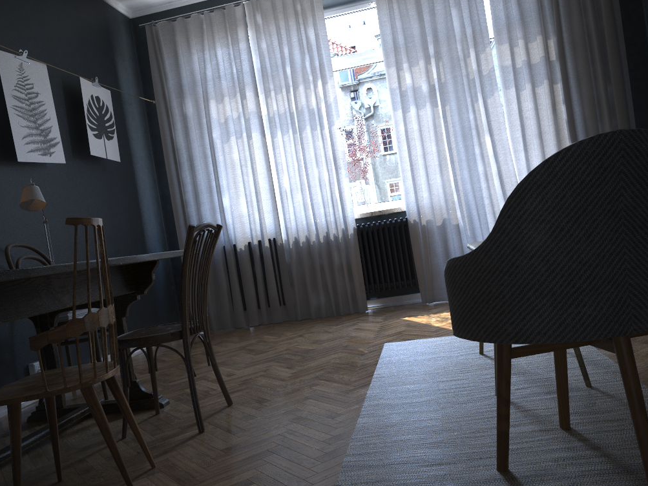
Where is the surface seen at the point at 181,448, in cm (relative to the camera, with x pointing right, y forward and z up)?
(-52, 207, -75)

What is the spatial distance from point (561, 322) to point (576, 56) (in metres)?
3.84

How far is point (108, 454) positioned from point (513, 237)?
169 cm

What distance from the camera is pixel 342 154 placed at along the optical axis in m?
4.85

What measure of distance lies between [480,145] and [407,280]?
1.25 metres

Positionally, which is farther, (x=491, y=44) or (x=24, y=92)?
(x=491, y=44)

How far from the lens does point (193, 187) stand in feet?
16.7

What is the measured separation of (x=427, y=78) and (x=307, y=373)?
2814 mm

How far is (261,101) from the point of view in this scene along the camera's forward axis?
494cm

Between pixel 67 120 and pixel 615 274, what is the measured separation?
12.7 feet

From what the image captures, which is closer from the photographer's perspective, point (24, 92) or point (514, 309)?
point (514, 309)

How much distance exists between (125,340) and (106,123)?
8.69 feet

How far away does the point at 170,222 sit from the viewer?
5.32 meters

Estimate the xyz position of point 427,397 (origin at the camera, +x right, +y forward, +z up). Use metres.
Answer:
(0.40, 2.21, -0.60)

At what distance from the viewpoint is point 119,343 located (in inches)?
90.5

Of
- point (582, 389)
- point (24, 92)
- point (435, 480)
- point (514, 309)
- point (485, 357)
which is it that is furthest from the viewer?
point (24, 92)

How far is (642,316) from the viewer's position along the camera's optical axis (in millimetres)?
1290

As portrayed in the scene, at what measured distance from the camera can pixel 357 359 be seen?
3097 millimetres

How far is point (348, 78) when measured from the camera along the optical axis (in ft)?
17.1

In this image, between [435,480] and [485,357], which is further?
[485,357]

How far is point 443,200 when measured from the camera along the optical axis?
4.71 meters

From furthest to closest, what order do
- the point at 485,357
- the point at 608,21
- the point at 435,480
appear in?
the point at 608,21 > the point at 485,357 > the point at 435,480

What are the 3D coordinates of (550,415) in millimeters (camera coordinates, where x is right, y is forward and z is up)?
(726, 1830, -553)
